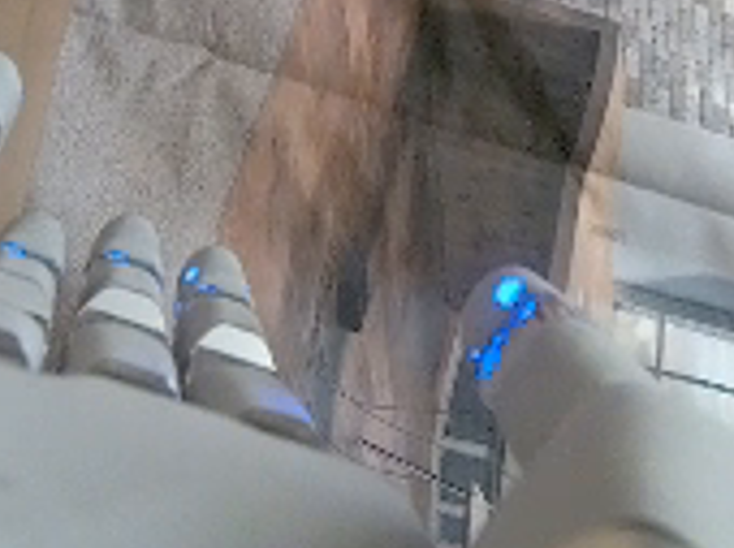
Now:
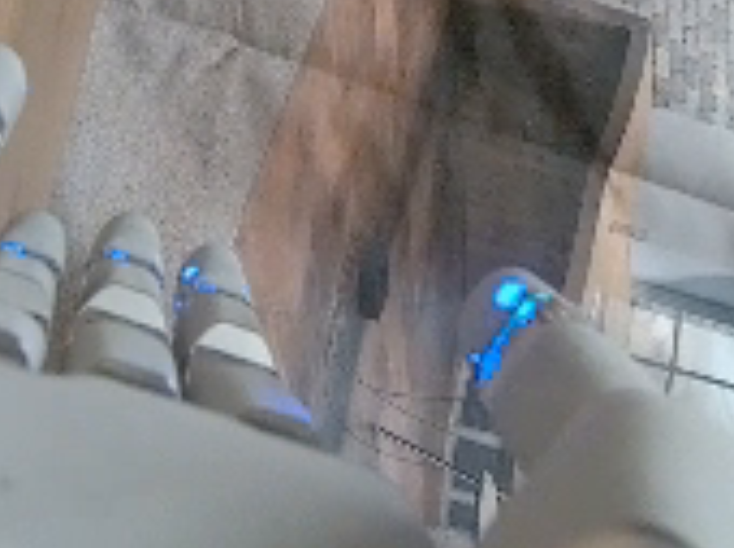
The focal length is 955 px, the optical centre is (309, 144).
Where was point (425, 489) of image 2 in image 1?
[415, 500]
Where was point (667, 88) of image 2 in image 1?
[639, 88]
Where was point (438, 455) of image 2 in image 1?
[425, 467]
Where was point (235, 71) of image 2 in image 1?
[208, 83]
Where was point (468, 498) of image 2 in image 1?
[457, 510]
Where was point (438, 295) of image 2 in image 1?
[421, 304]
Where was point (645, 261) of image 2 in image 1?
[625, 262]
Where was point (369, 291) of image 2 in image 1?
[349, 302]
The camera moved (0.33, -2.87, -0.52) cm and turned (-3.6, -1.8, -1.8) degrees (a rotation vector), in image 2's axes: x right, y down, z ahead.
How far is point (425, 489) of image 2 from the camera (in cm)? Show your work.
Match in image 1: (415, 500)
Lens distortion: small, but non-square pixels can throw off triangulation
Depth by eye ≈ 53.7 cm
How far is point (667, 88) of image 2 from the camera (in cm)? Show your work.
Match in image 1: (639, 88)
Lens distortion: small
With the camera's turn undone = (639, 88) rotated by (3.6, 1.8, 1.8) degrees = (677, 38)
Disparity in y = 38 - 88 = -50 px
Pixels from centre = 38 - 144 = -106 px
Depth = (focal length × move down - pixels from centre × move ahead) / disparity = (955 × (-2.87) - (-106) × (-0.52)) / (-50) = (-2740.85 - 55.12) / (-50) = -2795.97 / (-50) = 55.9 cm
